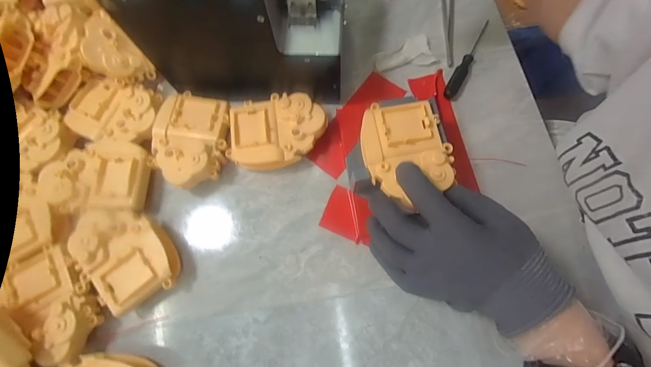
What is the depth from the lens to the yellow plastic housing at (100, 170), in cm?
30.5
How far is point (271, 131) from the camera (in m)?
0.300
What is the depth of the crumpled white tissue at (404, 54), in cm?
35.7
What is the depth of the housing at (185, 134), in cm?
32.2
